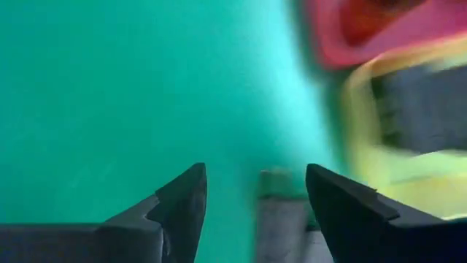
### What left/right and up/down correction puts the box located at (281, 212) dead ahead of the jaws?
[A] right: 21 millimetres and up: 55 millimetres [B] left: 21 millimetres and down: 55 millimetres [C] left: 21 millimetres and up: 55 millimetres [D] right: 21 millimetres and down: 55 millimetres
D

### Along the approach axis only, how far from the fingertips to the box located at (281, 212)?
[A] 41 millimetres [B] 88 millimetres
A

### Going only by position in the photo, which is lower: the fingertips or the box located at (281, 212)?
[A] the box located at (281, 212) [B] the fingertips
A

